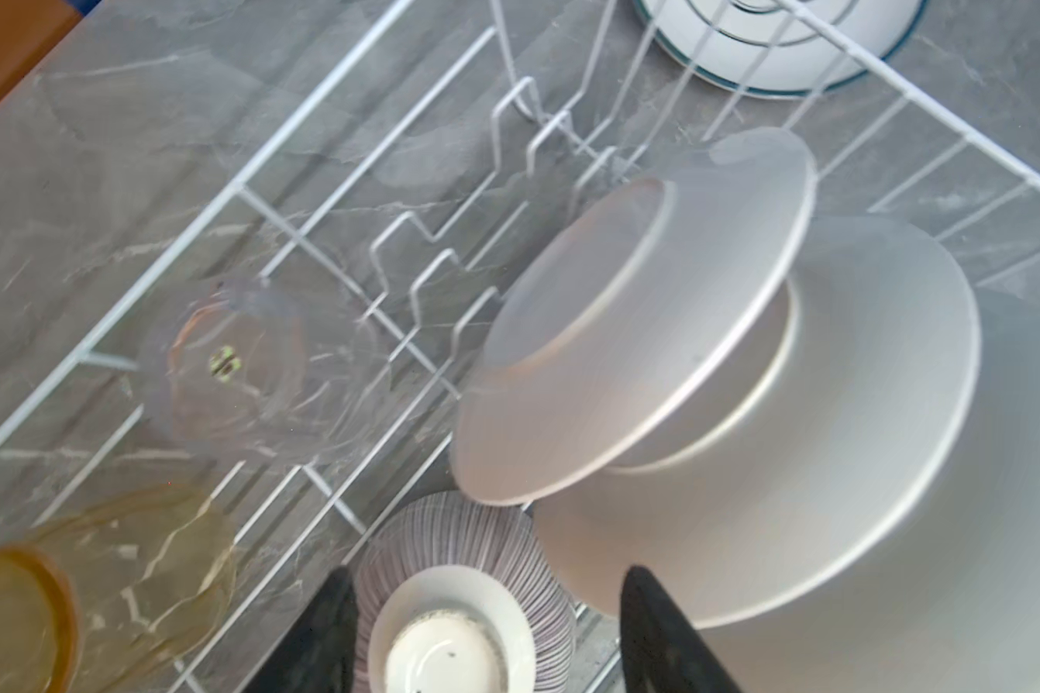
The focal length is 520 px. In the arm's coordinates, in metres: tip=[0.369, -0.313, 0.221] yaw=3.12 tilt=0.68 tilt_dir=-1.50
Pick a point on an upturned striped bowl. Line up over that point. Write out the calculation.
Upturned striped bowl: pixel (456, 649)
Spot straight below the gripper: (511, 480)
Offset right in the picture ≈ -0.020 m
Offset up in the picture ≈ -0.051 m
Picture right, in the arm's axes = (cos(yaw), sin(yaw)) = (cos(3.12), sin(3.12)) = (-1.000, 0.022)
Picture up, in the arm's axes = (-sin(yaw), cos(yaw)) = (-0.022, -1.000)
Move = offset right · picture right + offset up · picture up = -0.020 · (-1.000, 0.022) + (-0.051) · (-0.022, -1.000) = (0.021, 0.051) m
Goal = tip + move = (0.369, -0.313) + (0.021, 0.051) = (0.390, -0.262) m
Distance to move = √(0.021² + 0.051²) = 0.055 m
Already lined up (within 0.02 m)? 0.055 ≥ 0.02, so no
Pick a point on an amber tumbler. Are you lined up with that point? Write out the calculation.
Amber tumbler: pixel (5, 642)
Spot straight below the gripper: (511, 480)
Offset right in the picture ≈ -0.178 m
Offset up in the picture ≈ -0.041 m
Picture right, in the arm's axes = (cos(yaw), sin(yaw)) = (cos(3.12), sin(3.12)) = (-1.000, 0.022)
Picture up, in the arm's axes = (-sin(yaw), cos(yaw)) = (-0.022, -1.000)
Move = offset right · picture right + offset up · picture up = -0.178 · (-1.000, 0.022) + (-0.041) · (-0.022, -1.000) = (0.179, 0.037) m
Goal = tip + move = (0.369, -0.313) + (0.179, 0.037) = (0.548, -0.276) m
Distance to move = √(0.179² + 0.037²) = 0.183 m
Lined up (within 0.02 m)? 0.183 ≥ 0.02, so no
